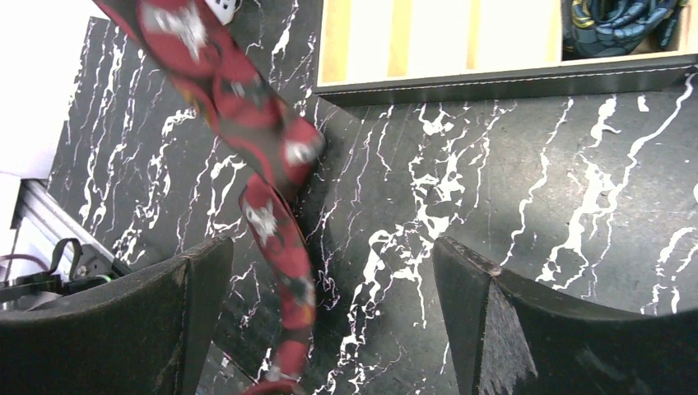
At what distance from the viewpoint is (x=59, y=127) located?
0.579m

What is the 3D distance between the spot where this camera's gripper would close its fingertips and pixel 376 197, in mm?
179

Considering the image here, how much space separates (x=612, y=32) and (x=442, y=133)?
5.17 inches

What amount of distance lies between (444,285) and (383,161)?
0.199 metres

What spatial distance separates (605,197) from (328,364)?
0.900 ft

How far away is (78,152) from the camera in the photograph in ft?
1.808

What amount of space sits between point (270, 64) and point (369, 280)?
0.249 metres

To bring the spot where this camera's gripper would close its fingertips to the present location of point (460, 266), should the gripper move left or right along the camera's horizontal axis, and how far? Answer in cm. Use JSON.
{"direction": "right", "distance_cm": 4.3}

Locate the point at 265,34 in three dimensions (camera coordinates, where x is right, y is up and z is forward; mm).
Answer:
(-92, 182, 386)

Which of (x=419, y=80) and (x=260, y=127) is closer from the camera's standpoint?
(x=419, y=80)

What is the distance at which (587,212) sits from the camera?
25.1cm

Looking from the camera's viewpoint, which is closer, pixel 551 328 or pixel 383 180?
pixel 551 328

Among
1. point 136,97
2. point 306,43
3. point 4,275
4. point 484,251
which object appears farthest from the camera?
point 4,275

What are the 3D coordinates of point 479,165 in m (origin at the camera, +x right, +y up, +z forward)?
(0.104, 0.028, 0.285)

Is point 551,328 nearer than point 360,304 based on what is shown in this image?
Yes

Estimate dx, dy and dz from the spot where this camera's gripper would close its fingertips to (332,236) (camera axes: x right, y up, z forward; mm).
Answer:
(-8, -16, 195)

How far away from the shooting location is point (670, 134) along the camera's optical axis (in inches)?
9.12

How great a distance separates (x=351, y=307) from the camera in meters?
0.334

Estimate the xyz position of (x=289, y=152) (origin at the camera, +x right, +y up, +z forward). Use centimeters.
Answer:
(-5.4, 4.3, 32.0)

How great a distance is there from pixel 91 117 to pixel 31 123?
0.406ft

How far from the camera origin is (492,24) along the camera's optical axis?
0.274 m

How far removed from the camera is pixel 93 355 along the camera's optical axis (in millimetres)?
68

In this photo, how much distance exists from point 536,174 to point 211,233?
34.4 cm

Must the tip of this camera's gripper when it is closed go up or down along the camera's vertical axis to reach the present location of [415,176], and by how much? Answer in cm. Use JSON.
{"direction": "up", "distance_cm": 3.9}

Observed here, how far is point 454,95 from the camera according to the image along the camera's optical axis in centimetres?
28.2

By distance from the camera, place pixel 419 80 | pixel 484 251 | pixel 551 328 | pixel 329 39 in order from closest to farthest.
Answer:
1. pixel 551 328
2. pixel 419 80
3. pixel 484 251
4. pixel 329 39

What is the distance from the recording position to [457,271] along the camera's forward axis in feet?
0.386
